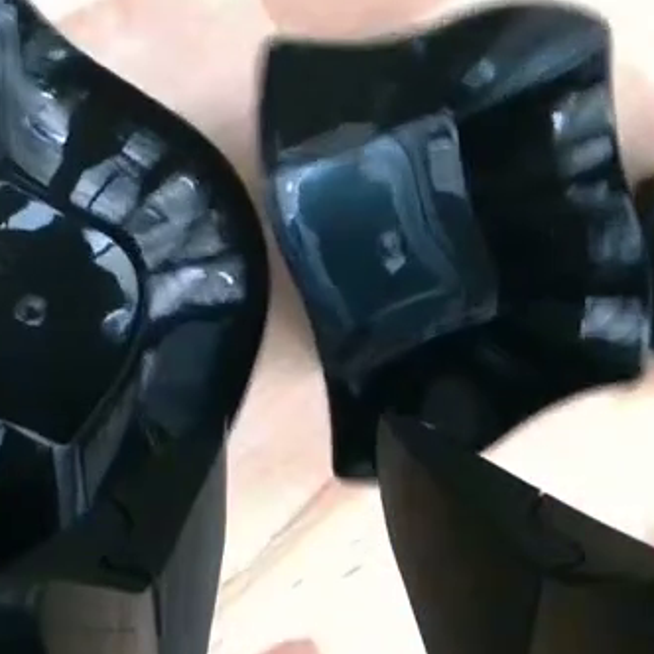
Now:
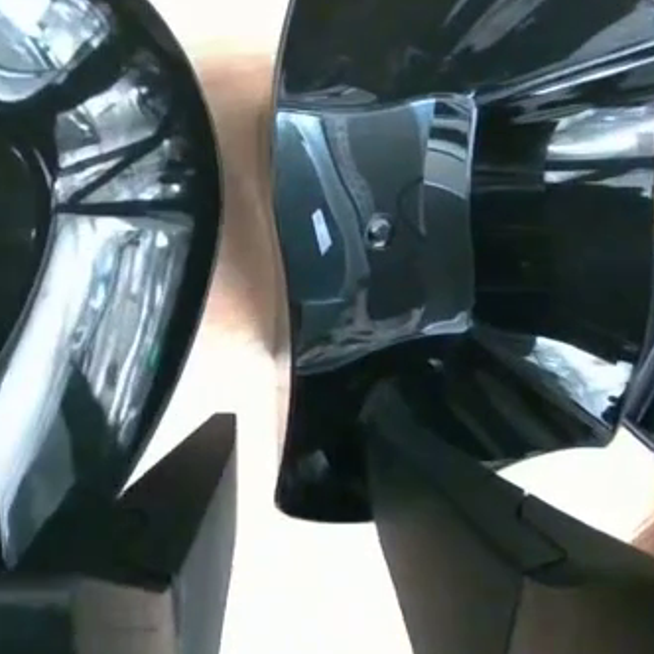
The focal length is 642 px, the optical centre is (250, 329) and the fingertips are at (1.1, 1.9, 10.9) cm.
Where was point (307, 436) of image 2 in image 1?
[348, 416]
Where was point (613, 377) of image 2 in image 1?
[631, 322]
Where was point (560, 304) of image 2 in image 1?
[571, 270]
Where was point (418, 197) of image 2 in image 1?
[418, 208]
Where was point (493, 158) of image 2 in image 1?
[480, 158]
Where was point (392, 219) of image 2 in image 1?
[401, 230]
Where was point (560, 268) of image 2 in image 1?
[563, 239]
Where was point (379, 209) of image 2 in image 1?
[386, 226]
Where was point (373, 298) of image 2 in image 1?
[396, 300]
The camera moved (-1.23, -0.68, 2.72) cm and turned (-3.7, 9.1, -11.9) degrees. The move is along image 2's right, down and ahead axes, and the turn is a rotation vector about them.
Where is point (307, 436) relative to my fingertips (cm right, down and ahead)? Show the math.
Match in image 1: (348, 416)
Lens distortion: small
Without the rotation = (348, 416) rotated by (3.7, -9.1, 11.9) degrees = (230, 381)
Shift in x = 230 - 307 = -77 px
Pixels from centre = 230 - 250 = -20 px
Depth = (focal length * move right - pixels from centre * move ahead) / shift = (642 * (-1.23) - (-20) * 2.72) / (-77) = (-789.66 - (-54.4)) / (-77) = -735.26 / (-77) = 9.5 cm
Right of the camera = (x - centre x) * depth / focal length = (307 - 250) * 9.5 / 642 = 0.8 cm
Down from the camera = (y - centre y) * depth / focal length = (436 - 329) * 9.5 / 642 = 1.6 cm
Offset = (right, down, depth) - fingertips = (0.8, 1.6, 9.5) - (1.1, 1.9, 10.9) = (-0.3, -0.3, -1.4) cm
Would closing now pinch that exact spot? yes
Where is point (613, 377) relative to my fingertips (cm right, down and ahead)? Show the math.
Match in image 1: (631, 322)
Lens distortion: small
Without the rotation = (631, 322) rotated by (3.7, -9.1, 11.9) degrees = (502, 346)
Shift in x = 502 - 613 = -111 px
Pixels from centre = 502 - 250 = 252 px
Depth = (focal length * move right - pixels from centre * move ahead) / shift = (642 * (-1.23) - 252 * 2.72) / (-111) = (-789.66 - 685.44) / (-111) = -1475.1 / (-111) = 13.3 cm
Right of the camera = (x - centre x) * depth / focal length = (613 - 250) * 13.3 / 642 = 7.5 cm
Down from the camera = (y - centre y) * depth / focal length = (377 - 329) * 13.3 / 642 = 1.0 cm
Offset = (right, down, depth) - fingertips = (7.5, 1.0, 13.3) - (1.1, 1.9, 10.9) = (6.4, -0.9, 2.4) cm
Would closing now pinch that exact spot? no
